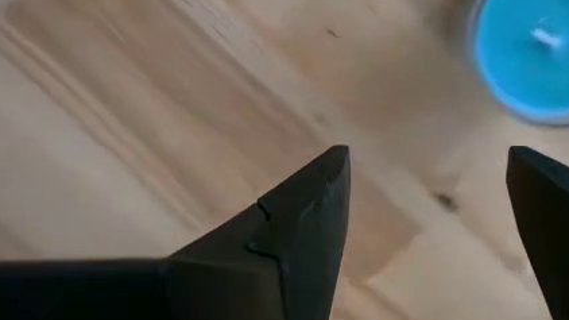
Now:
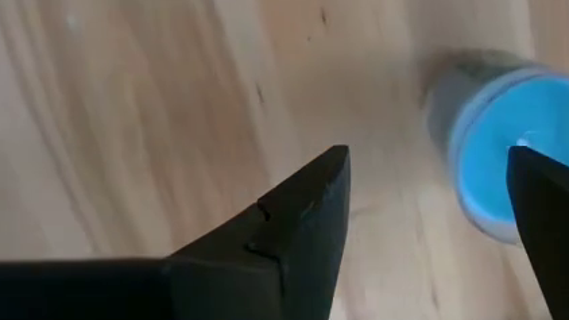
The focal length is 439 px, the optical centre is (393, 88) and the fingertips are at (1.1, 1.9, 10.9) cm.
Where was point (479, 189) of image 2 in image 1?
[520, 91]
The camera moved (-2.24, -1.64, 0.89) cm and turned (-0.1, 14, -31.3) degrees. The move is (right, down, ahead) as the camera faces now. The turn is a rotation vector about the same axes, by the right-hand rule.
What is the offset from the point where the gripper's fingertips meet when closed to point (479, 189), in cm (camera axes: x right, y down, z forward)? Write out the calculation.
Match in image 1: (520, 91)
Lens distortion: small
Without the rotation = (520, 91) rotated by (0.1, -14, 31.3) degrees = (396, 125)
Parallax in x = 396 - 479 = -83 px
Pixels from centre = 396 - 393 = 3 px
Depth = (focal length × move right - pixels from centre × move ahead) / parallax = (439 × (-2.24) - 3 × 0.89) / (-83) = (-983.36 - 2.67) / (-83) = -986.03 / (-83) = 11.9 cm
Right of the camera = (x - centre x) × depth / focal length = (479 - 393) × 11.9 / 439 = 2.3 cm
Down from the camera = (y - centre y) × depth / focal length = (189 - 88) × 11.9 / 439 = 2.7 cm
Offset = (right, down, depth) - fingertips = (2.3, 2.7, 11.9) - (1.1, 1.9, 10.9) = (1.2, 0.8, 1.0) cm
Between the fingers? maybe
